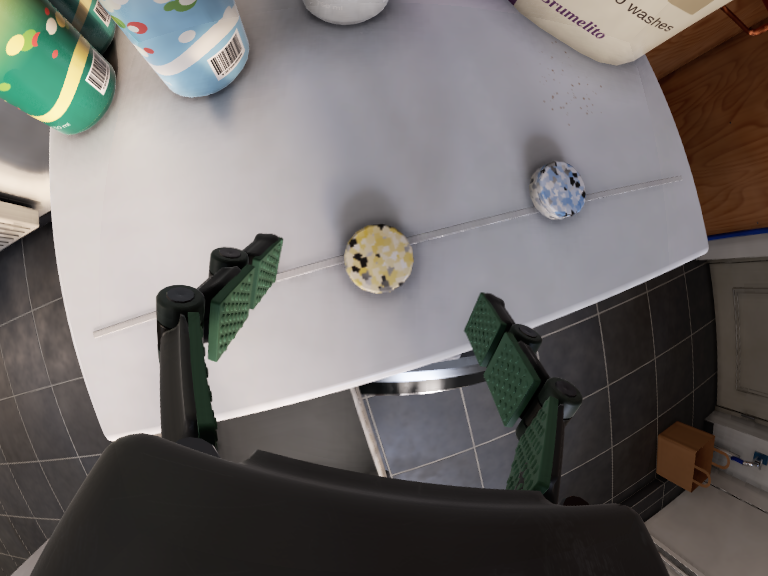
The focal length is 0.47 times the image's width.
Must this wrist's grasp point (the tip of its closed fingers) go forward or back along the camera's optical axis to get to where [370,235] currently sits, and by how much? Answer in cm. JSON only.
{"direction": "forward", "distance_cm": 4.4}

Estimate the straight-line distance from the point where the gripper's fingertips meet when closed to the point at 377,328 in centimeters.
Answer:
6.7

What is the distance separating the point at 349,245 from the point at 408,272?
0.127 ft

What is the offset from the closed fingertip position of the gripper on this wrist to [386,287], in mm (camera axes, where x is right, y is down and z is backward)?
(4, -5, -46)

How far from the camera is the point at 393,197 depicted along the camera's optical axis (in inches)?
9.21

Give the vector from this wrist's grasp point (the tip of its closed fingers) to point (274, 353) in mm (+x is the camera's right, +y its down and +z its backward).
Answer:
(-68, 38, -55)

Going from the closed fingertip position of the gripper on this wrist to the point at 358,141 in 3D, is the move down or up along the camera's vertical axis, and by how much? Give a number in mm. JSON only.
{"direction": "up", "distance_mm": 103}

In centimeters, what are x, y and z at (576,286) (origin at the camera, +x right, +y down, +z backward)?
(14.7, -0.1, -25.2)

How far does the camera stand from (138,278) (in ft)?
0.699

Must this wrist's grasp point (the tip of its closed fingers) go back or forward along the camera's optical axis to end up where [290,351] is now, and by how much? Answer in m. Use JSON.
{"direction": "forward", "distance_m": 0.057}

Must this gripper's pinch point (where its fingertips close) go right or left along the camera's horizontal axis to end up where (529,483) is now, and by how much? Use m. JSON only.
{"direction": "right", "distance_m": 0.039}

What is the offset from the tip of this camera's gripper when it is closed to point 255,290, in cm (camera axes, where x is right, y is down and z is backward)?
(-5.1, -0.4, 2.4)

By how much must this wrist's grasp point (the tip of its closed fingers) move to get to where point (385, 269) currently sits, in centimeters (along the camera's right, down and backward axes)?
(0.4, -1.6, -4.5)

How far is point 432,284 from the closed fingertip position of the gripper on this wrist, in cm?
7.6

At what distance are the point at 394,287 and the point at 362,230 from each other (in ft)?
0.128

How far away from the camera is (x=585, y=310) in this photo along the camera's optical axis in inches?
46.86

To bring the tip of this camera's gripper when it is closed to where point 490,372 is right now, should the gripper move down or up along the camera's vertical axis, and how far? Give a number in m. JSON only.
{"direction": "down", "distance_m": 0.032}

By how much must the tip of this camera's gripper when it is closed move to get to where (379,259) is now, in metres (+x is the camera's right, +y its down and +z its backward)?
(0.000, -0.022, -0.045)

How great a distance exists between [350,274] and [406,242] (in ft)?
0.127

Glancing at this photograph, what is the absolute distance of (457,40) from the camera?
23.9cm
